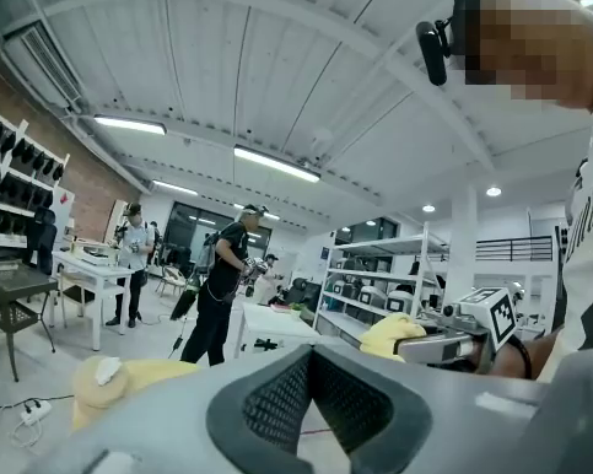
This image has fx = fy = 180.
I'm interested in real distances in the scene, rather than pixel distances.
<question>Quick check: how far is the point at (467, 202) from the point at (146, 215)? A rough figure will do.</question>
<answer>702 cm.</answer>
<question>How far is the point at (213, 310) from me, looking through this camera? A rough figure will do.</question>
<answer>139 cm.</answer>
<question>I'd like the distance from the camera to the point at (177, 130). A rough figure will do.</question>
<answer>229 cm.</answer>
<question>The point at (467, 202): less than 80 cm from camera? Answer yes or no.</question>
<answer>No.</answer>
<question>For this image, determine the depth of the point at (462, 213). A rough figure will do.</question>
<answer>172 cm.</answer>
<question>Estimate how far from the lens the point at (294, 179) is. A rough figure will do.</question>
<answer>364 cm.</answer>
